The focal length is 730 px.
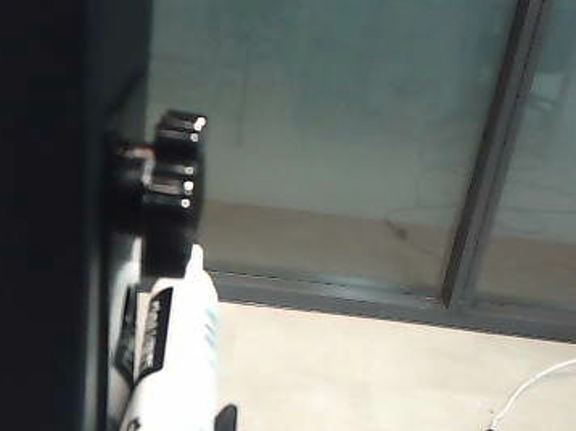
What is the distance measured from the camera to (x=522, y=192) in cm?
188.1

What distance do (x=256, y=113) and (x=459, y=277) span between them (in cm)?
67.8

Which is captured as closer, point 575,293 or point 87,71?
point 87,71

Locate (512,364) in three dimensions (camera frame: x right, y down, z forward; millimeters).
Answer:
(568, 381, 1911)

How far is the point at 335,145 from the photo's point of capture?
1.832 metres

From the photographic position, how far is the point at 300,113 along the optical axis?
1.796 m

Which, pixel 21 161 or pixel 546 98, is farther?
pixel 546 98

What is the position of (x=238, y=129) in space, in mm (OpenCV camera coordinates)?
(-120, -210, 1801)

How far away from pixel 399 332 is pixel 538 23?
81.1 cm

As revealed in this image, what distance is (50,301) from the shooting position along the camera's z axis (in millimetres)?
81

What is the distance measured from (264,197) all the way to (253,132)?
0.170 m

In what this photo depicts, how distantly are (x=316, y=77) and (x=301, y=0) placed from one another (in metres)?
0.176

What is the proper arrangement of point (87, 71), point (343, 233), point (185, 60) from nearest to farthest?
point (87, 71), point (185, 60), point (343, 233)

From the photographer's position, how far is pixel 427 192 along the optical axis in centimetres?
189.2

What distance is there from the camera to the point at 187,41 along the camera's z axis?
1.712m

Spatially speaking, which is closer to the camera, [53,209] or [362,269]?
[53,209]

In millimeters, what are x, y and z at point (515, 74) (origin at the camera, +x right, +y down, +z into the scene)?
(509, -314, 1743)

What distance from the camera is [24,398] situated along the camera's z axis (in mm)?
86

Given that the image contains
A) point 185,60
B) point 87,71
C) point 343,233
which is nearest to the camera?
point 87,71

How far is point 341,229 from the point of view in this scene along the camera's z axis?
6.301ft

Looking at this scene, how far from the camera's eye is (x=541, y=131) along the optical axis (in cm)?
182.0

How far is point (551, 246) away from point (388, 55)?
65.7 centimetres

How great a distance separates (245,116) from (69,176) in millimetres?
1731
